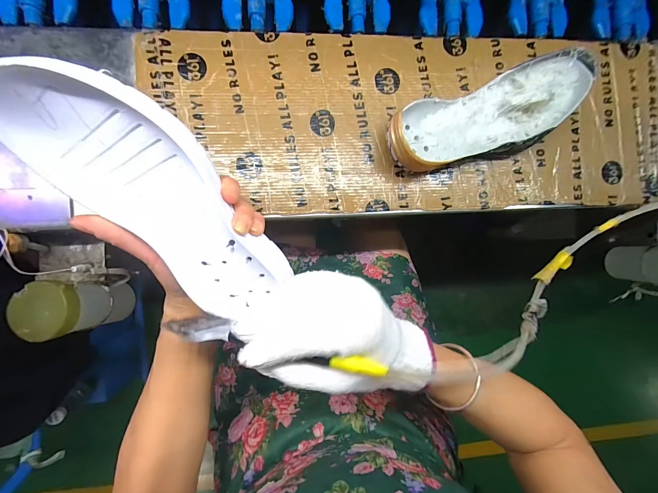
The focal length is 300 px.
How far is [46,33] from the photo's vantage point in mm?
364

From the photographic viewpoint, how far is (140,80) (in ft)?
1.209

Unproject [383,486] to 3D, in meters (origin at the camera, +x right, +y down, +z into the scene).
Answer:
(0.039, 0.169, 0.210)

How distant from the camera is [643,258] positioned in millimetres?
534

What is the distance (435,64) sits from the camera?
399 millimetres

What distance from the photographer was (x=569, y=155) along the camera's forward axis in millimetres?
420

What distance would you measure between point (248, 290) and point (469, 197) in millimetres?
315

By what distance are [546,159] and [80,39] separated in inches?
24.27

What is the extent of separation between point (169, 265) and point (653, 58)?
694mm

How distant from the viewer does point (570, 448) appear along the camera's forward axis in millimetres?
276

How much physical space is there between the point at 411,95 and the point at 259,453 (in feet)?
1.572

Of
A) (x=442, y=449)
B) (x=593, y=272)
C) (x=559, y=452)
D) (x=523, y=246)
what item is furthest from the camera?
(x=593, y=272)

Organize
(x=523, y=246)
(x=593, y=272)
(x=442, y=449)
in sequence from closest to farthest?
(x=442, y=449), (x=523, y=246), (x=593, y=272)

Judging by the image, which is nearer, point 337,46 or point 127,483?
point 127,483

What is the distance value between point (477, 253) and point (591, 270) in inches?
18.62

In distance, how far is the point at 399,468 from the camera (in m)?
0.235

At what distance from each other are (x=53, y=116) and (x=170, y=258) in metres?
0.118

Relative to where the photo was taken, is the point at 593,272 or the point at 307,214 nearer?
the point at 307,214

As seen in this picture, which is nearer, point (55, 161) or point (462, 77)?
point (55, 161)

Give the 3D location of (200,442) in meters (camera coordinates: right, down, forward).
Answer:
(-0.137, 0.210, 0.324)

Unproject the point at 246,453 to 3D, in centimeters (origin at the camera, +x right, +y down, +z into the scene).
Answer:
(-9.7, 24.4, 35.5)

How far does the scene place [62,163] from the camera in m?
0.215

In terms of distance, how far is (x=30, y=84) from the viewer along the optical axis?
0.187 m
